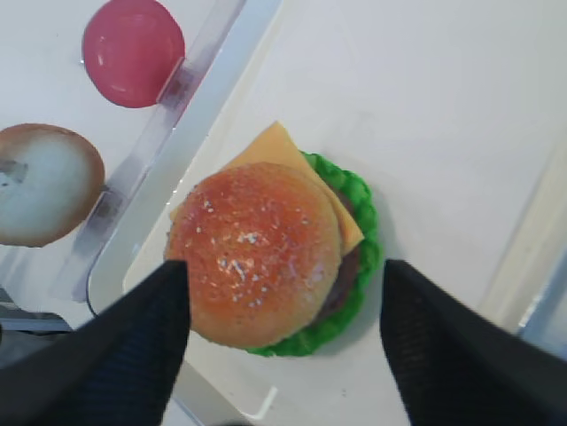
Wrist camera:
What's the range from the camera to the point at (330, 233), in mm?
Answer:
176
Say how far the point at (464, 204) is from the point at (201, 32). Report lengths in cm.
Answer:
24.3
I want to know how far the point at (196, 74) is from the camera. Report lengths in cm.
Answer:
31.9
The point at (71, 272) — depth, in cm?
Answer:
34.8
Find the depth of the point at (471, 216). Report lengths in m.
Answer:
0.226
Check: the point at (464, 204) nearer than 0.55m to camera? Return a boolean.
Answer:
true
